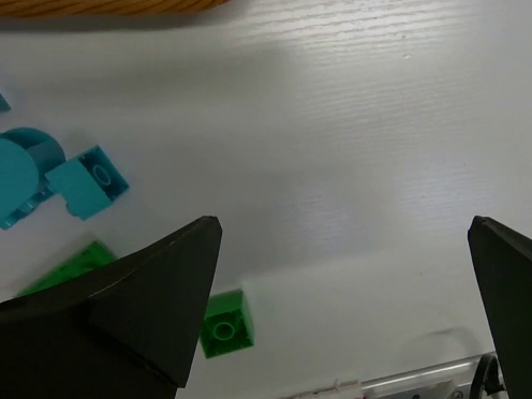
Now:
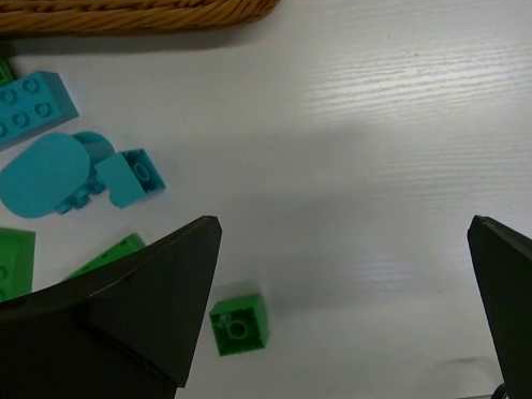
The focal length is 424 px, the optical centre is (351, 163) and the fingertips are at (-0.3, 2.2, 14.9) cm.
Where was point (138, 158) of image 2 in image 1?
[95, 159]
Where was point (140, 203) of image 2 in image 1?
[103, 210]
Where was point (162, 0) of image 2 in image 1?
out of view
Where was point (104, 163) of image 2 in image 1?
[56, 170]
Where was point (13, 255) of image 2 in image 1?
out of view
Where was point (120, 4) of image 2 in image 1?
out of view
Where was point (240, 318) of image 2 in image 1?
[226, 319]
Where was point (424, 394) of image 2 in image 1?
[404, 365]
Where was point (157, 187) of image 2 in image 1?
[121, 190]
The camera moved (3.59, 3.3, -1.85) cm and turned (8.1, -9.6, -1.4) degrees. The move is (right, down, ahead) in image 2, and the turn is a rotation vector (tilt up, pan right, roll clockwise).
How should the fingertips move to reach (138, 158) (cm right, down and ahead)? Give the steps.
Same point in image 1: (95, 159)
Lens distortion: small
Without the rotation = (95, 159) rotated by (-8.1, 9.6, 1.4) degrees = (182, 212)
Shift in y = 212 - 158 = 54 px
Pixels from centre = 212 - 163 = 49 px
Depth = (focal length * move down - pixels from centre * move ahead) / shift = (424 * 3.3 - 49 * (-1.85)) / 54 = (1399.2 - (-90.65)) / 54 = 1489.85 / 54 = 27.6 cm
Right of the camera: about -14.0 cm
Down from the camera: about -0.4 cm
Offset = (right, down, depth) - fingertips = (-14.0, -0.4, 27.6) - (-0.3, 2.2, 14.9) = (-13.7, -2.6, 12.7) cm
Would closing now pinch that exact spot? no
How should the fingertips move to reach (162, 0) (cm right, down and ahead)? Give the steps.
Same point in image 1: out of view, so can't triangulate
Depth by eye: about 22.0 cm
Right of the camera: about -9.9 cm
Down from the camera: about -8.6 cm
Offset = (right, down, depth) - fingertips = (-9.9, -8.6, 22.0) - (-0.3, 2.2, 14.9) = (-9.6, -10.8, 7.1) cm
Would closing now pinch that exact spot? no
